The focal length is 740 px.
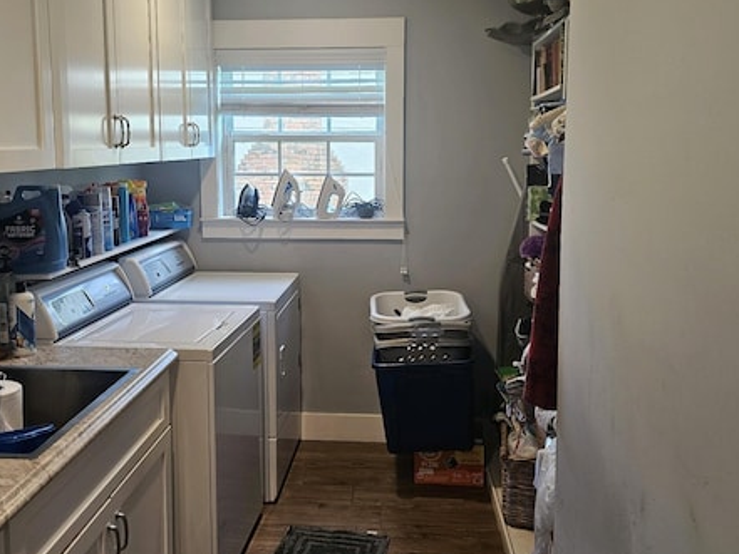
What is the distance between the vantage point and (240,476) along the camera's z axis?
2.69 m

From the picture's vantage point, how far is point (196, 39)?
3279 millimetres

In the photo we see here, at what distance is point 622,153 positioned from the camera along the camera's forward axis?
4.28ft

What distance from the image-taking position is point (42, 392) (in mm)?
2058

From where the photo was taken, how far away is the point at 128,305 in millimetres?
2934

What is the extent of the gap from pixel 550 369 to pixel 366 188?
78.2 inches

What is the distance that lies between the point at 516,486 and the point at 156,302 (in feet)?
5.22

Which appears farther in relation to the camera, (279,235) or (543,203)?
(279,235)

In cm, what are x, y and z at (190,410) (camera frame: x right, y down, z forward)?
(-56, 42, 232)

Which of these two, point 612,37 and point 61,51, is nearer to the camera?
point 612,37

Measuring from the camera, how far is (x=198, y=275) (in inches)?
142

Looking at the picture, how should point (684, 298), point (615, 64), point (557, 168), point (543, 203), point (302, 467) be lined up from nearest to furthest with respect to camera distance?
point (684, 298), point (615, 64), point (557, 168), point (543, 203), point (302, 467)

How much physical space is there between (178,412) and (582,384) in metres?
1.30

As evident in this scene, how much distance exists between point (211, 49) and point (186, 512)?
7.21ft

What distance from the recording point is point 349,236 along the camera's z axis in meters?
3.68

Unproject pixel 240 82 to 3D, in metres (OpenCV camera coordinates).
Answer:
(-0.65, -0.98, 3.65)

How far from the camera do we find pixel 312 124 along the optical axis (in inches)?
145

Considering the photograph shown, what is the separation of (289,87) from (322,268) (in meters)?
0.92

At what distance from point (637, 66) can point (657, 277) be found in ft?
1.18

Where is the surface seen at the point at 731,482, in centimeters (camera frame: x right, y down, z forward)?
(43, 24, 90)

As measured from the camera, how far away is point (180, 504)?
237cm

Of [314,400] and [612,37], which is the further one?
[314,400]

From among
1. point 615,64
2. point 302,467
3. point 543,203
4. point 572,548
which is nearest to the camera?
point 615,64
